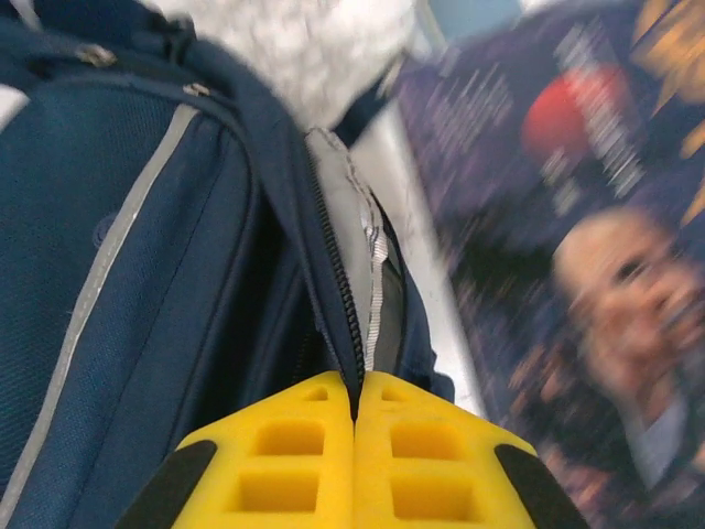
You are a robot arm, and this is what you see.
**Question:** Check the photo: how much farther is the surface at (275, 41) than the surface at (621, 490)?
**Answer:** About 18.8 centimeters

**Question:** Which is nearer in depth, the surface at (321, 390) or the surface at (340, 51)?
**Answer:** The surface at (321, 390)

**Question:** Seen from the camera, which is farther off, the surface at (600, 160) or the surface at (250, 60)?
**Answer:** The surface at (250, 60)

**Question:** Find the distance between the surface at (556, 28) and the camera.
**Answer:** About 17.4 centimeters

**Question:** How far is the surface at (556, 28) located from the surface at (621, 490)?
**Answer:** About 18.0 centimeters

**Question:** I want to know how far the surface at (275, 41) is from the surface at (340, 51).
**Answer:** About 5.2 centimeters

